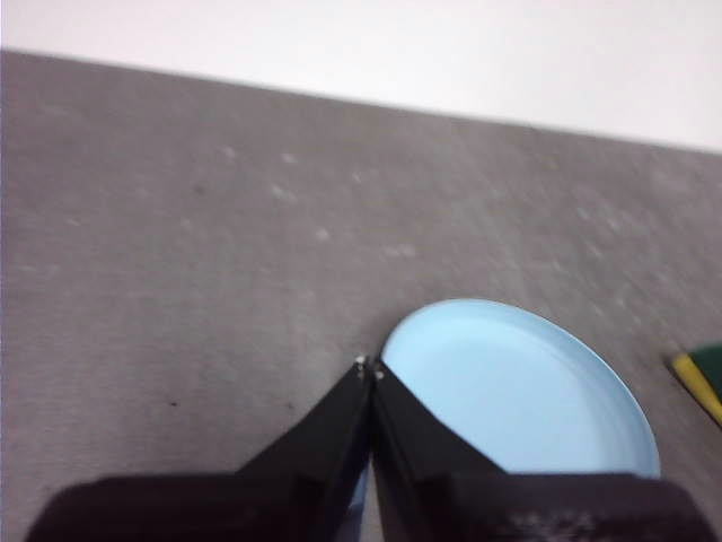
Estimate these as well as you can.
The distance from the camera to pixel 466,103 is 0.805 m.
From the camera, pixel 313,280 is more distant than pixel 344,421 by 0.348 m.
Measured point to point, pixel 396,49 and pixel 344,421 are 0.724 m apart.
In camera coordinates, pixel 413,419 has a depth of 0.096 m.
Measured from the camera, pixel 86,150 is 0.509 m away.
